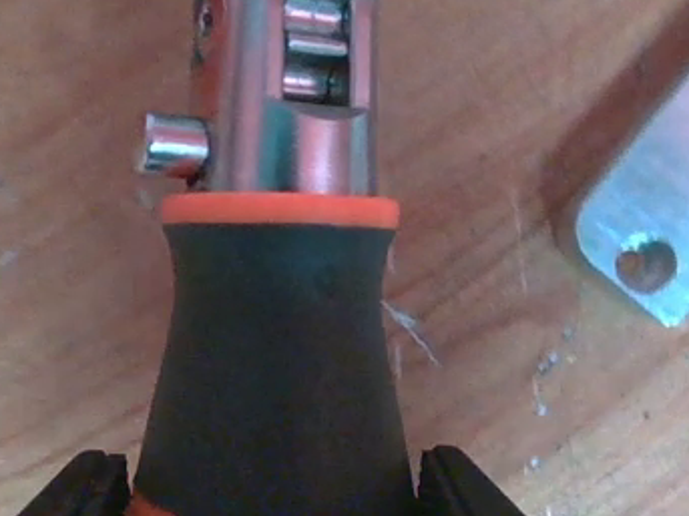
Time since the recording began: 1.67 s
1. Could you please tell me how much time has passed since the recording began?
1.67 seconds have passed since the recording began.
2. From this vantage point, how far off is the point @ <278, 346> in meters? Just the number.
0.074
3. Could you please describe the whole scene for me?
A tool with a black grip, an orange collar and a shiny metal upper section lies on a wooden surface. Part of a flat metal piece with a round hole is visible at the right, and two dark gripper tips show at the bottom edge. Some small specks and scratches are scattered on the wood.
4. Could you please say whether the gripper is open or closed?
It is open.
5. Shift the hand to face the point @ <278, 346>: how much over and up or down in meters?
0.000 to the right, 0.028 up
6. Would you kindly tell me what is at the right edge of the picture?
It is a flat, silvery metal piece with a rounded corner and a round hole.
